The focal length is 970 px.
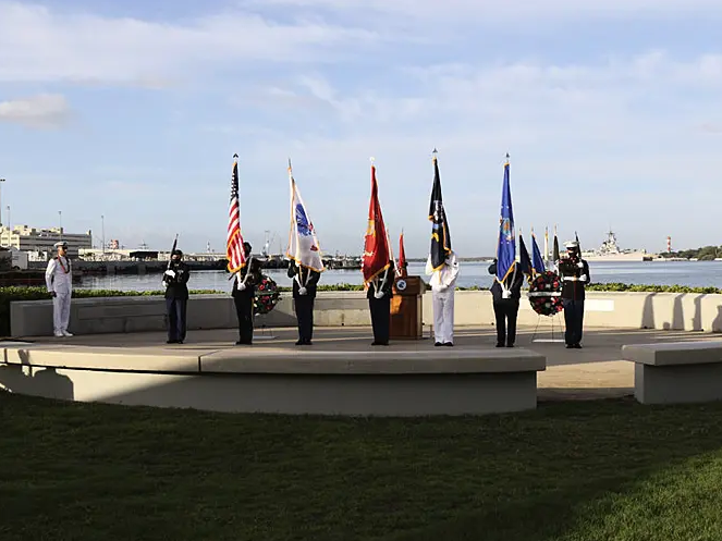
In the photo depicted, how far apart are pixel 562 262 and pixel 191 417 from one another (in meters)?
8.50

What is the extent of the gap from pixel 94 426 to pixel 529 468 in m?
4.01

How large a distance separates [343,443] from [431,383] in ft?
4.80

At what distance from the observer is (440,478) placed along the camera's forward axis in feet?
22.4

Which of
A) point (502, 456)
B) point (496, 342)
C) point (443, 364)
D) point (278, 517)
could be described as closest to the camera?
point (278, 517)

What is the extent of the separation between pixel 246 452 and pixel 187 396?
1.93m

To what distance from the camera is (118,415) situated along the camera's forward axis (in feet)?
30.0

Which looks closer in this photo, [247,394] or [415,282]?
[247,394]

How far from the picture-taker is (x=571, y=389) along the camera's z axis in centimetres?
1076

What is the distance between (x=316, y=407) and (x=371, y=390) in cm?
55

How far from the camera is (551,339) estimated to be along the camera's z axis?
57.5 ft

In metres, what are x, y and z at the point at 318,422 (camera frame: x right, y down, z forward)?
(-0.38, 1.38, 8.74)

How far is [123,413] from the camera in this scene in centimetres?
928

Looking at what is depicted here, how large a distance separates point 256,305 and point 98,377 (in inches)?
282

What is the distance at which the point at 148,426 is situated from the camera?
8.67m

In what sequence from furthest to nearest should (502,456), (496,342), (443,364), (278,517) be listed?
(496,342) > (443,364) > (502,456) > (278,517)

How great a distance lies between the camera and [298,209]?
1593 centimetres

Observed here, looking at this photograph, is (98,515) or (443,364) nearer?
(98,515)

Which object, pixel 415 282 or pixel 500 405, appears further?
pixel 415 282

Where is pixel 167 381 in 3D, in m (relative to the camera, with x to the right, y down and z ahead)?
(-1.90, 1.09, 9.56)

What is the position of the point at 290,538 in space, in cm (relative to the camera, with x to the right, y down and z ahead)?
(-41, 154, 556)

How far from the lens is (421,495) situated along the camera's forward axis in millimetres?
6370

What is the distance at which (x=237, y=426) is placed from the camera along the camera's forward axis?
8626 mm
